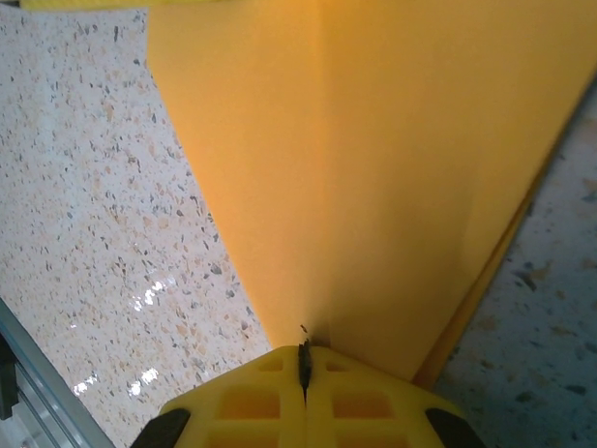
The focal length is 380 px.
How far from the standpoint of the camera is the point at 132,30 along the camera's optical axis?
0.109 metres

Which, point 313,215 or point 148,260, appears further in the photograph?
point 148,260

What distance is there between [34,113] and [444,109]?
0.170 metres

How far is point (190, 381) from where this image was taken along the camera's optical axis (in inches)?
5.19

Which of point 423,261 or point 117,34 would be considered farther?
point 117,34

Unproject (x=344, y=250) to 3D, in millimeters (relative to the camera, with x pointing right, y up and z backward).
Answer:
(10, -5, -79)

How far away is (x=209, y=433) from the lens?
0.057m

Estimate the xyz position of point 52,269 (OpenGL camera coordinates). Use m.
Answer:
(-0.121, -0.022, -0.186)

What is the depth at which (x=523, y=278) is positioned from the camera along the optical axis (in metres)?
0.062

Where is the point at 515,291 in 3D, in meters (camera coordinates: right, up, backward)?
(0.037, -0.011, -0.063)

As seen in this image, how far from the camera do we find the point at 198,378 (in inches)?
5.04

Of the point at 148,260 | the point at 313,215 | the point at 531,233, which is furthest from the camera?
the point at 148,260

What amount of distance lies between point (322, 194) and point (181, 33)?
2.20 inches

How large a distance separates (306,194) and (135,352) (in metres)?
0.113

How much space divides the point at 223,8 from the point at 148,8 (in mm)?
32

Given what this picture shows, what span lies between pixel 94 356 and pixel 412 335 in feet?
0.538

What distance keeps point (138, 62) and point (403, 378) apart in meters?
0.110

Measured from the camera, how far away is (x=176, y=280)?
0.404 feet

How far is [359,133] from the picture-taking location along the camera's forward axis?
71 mm

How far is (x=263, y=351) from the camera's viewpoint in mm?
105

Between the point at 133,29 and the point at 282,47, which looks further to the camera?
the point at 133,29

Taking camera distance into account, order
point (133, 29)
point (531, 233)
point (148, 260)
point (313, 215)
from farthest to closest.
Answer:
1. point (148, 260)
2. point (133, 29)
3. point (313, 215)
4. point (531, 233)

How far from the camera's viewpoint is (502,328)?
0.066m
